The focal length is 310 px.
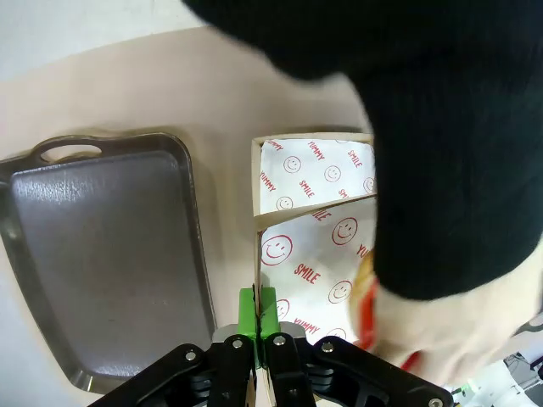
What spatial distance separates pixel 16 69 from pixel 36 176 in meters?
0.143

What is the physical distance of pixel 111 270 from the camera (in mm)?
344

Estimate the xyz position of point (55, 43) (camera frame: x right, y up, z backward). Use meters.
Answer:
(-0.245, 0.193, -0.260)

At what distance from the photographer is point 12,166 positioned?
28.4 centimetres

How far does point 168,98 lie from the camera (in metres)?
0.293

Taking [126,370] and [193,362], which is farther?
[126,370]

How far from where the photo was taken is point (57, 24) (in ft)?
0.827

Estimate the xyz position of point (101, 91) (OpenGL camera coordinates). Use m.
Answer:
(-0.179, 0.129, -0.284)

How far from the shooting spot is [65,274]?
34.3 cm

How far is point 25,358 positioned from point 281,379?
23.73 inches

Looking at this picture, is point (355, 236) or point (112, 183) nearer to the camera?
point (355, 236)

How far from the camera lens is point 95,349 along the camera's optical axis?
386 mm

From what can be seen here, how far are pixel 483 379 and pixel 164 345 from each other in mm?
815

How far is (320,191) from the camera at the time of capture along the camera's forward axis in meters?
0.329

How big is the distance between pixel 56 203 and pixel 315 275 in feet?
1.061

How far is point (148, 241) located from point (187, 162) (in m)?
0.110

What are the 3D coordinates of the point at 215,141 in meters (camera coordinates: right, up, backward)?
(-0.052, 0.071, -0.310)

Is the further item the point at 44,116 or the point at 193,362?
the point at 44,116

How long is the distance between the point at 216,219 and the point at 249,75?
0.519 ft

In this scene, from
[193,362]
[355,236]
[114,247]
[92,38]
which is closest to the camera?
[193,362]

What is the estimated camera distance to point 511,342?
1.510ft

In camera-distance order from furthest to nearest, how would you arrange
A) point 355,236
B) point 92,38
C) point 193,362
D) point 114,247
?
1. point 114,247
2. point 92,38
3. point 355,236
4. point 193,362

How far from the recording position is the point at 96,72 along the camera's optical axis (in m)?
0.277
